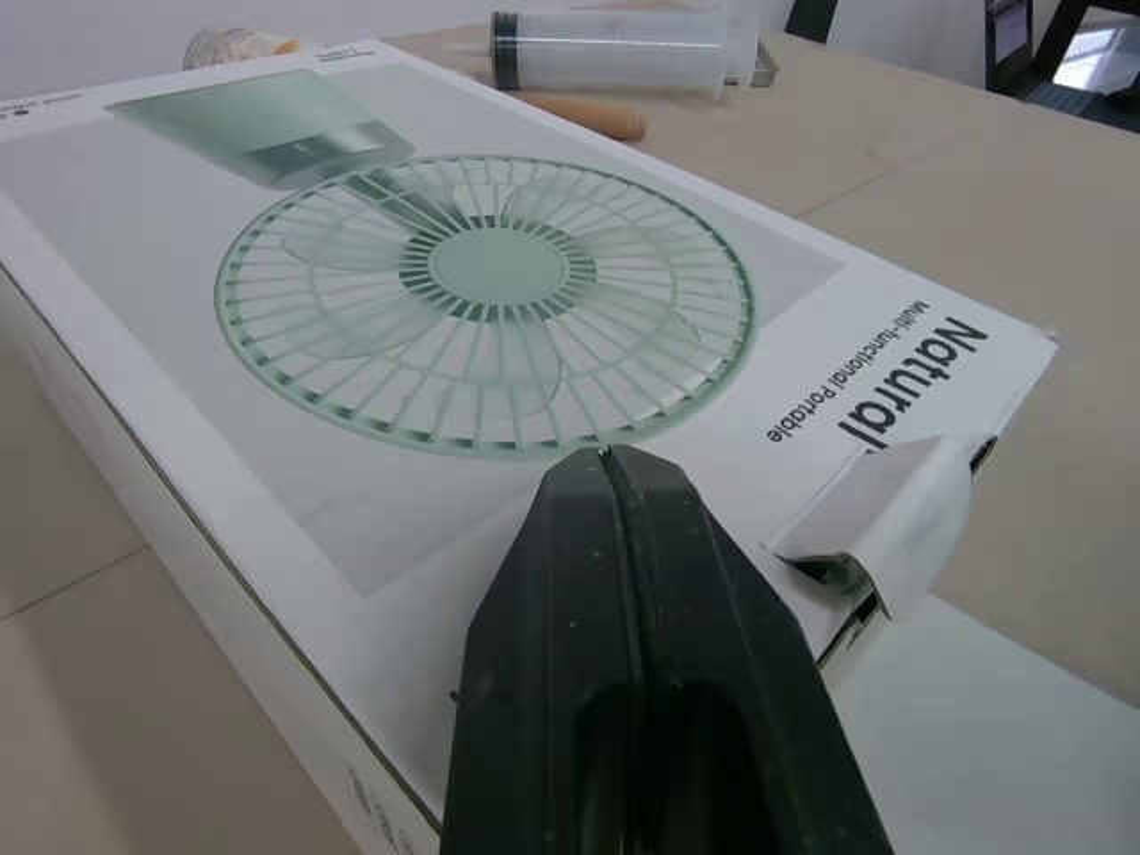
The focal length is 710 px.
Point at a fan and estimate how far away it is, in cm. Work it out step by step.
Location: (476, 307)
Endpoints: (218, 306), (754, 306)
Size in pixels = 754 - 218 = 536 px
Actual size ~ 10.5 cm
Distance = focal length * actual size / size in pixels = 710 * 10.5 / 536 = 13.9 cm
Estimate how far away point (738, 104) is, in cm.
48.2
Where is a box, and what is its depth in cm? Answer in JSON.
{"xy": [330, 293], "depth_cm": 13.8}
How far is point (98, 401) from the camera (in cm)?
12.1
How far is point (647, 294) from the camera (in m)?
0.145
